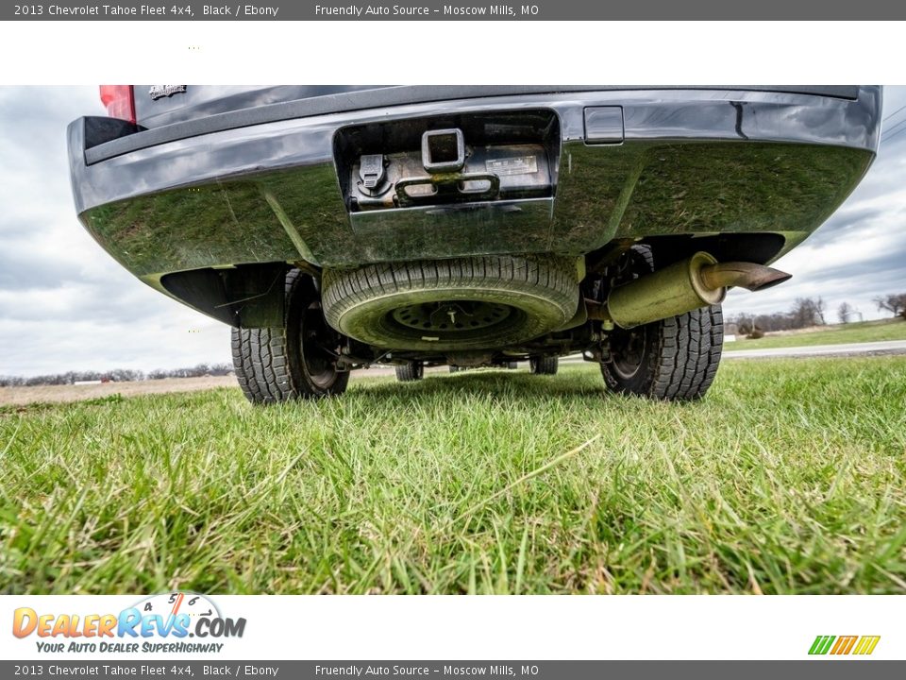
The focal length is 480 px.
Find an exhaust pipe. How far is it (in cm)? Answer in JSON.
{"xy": [683, 290], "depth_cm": 148.0}
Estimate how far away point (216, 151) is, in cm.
111.5
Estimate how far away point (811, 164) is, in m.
1.12
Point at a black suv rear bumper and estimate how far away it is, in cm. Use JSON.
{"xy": [578, 216], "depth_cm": 118.1}
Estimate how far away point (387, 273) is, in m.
1.39
